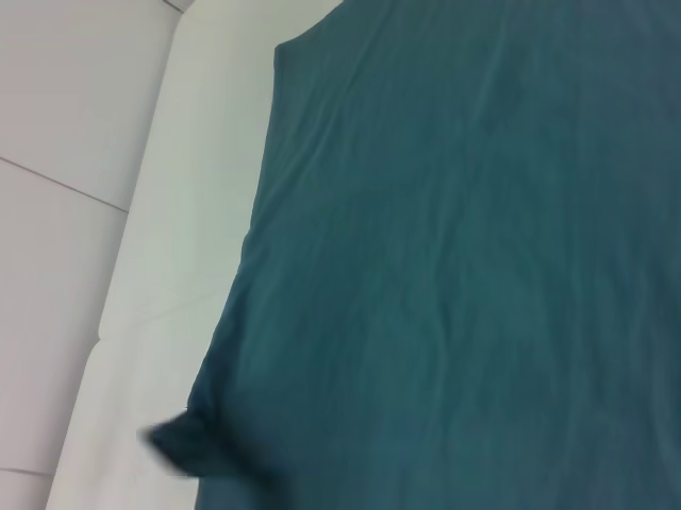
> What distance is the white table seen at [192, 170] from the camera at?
about 813 millimetres
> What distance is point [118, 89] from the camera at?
about 1013 millimetres
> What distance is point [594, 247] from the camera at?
about 335 millimetres
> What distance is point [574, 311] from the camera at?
about 331 millimetres
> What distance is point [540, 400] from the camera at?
about 327 millimetres
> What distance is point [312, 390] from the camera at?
about 470 millimetres
